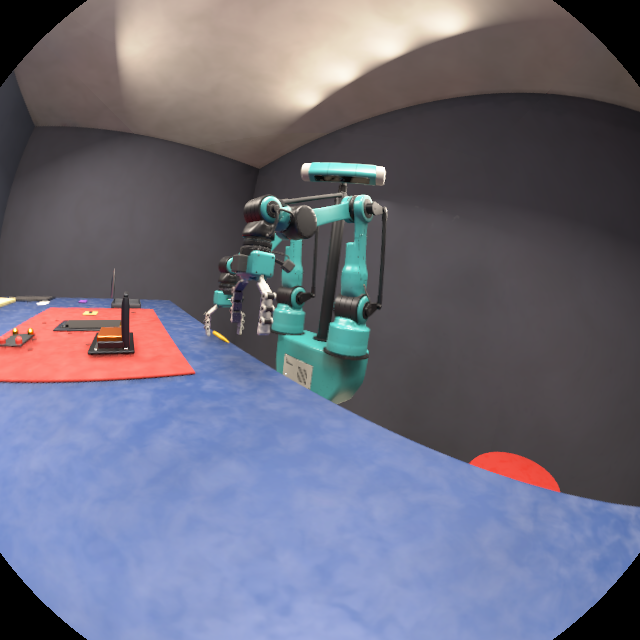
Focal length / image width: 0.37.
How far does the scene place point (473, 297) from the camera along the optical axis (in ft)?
3.888

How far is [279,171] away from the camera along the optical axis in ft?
8.405

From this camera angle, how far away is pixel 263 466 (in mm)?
259

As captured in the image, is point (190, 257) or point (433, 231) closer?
point (433, 231)

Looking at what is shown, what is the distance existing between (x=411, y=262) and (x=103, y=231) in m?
3.060

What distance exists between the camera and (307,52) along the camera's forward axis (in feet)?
2.915

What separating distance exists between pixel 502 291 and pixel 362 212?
96.7 centimetres

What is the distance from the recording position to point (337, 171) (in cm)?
86.9

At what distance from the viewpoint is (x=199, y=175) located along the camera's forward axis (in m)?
2.372

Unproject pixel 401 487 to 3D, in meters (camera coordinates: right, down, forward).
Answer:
(0.103, 0.212, 0.238)

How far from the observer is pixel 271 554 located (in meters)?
0.134

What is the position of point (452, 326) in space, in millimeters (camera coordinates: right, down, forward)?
(795, 39, 1280)

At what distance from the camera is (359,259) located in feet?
2.537

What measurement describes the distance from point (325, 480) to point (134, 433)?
275mm

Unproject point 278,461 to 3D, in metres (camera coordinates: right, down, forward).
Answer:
(-0.055, 0.187, 0.274)

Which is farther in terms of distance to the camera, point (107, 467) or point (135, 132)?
point (135, 132)

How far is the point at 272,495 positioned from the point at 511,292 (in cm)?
142.0

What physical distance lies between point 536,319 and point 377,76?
6.406 ft

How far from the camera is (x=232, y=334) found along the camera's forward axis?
3208 mm

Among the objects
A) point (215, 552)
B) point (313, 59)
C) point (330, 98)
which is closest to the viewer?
point (215, 552)

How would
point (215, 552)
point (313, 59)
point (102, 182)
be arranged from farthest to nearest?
point (102, 182)
point (313, 59)
point (215, 552)

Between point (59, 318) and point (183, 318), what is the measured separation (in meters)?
0.673
